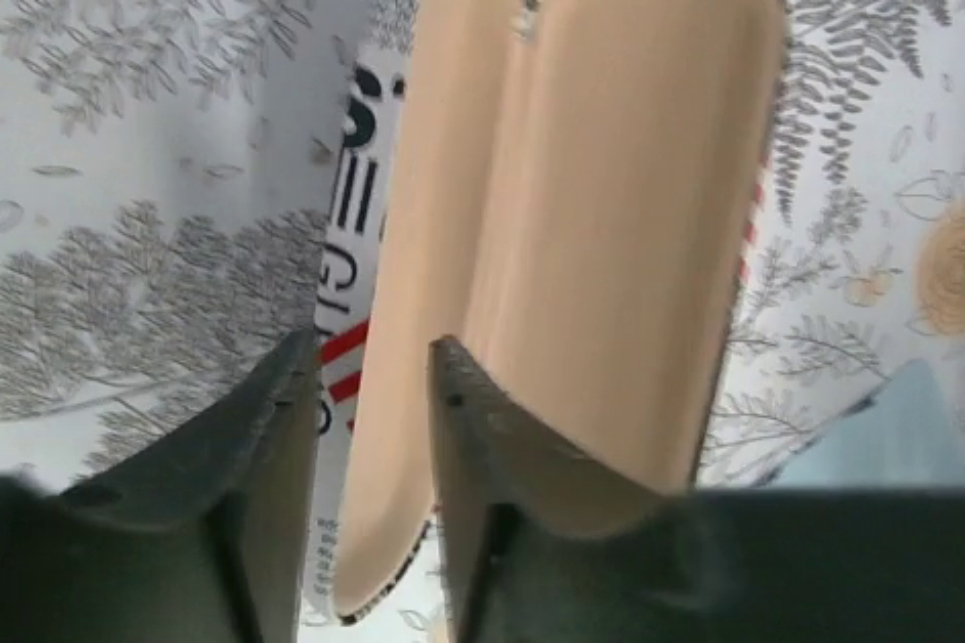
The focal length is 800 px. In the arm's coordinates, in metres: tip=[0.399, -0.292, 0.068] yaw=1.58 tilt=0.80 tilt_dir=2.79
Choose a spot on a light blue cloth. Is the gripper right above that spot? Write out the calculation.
Light blue cloth: at (896, 441)
Where the gripper would land: (369, 351)
Error right in the image ≈ 0.213 m
Error up in the image ≈ -0.063 m
Image right, in the arm's axes = (cos(yaw), sin(yaw)) = (cos(1.58), sin(1.58)) = (-0.009, 1.000)
Image up, in the arm's axes = (-sin(yaw), cos(yaw)) = (-1.000, -0.009)
Move = error right · image right + error up · image up = 0.213 · (-0.009, 1.000) + (-0.063) · (-1.000, -0.009) = (0.061, 0.214) m
New position = tip + move = (0.399, -0.292) + (0.061, 0.214) = (0.460, -0.078) m
Length of the move = √(0.061² + 0.214²) = 0.223 m
Lined up (within 0.02 m)? 0.223 ≥ 0.02, so no
